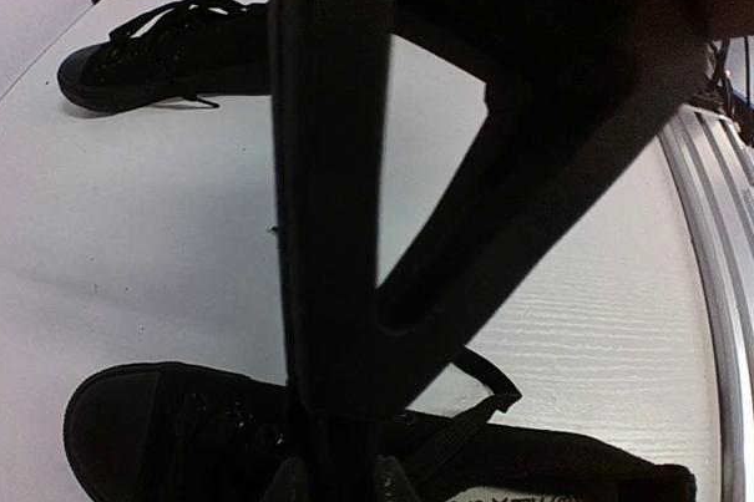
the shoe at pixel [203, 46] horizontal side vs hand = left
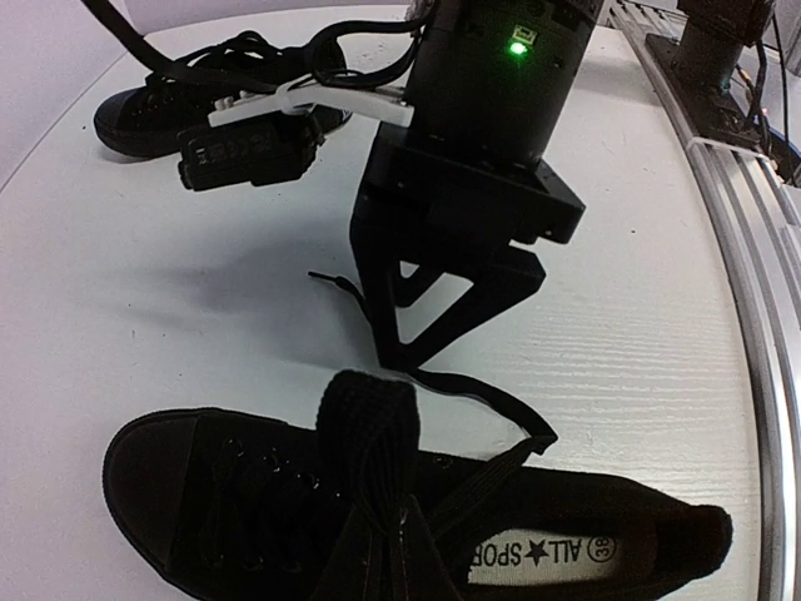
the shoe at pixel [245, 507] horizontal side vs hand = left
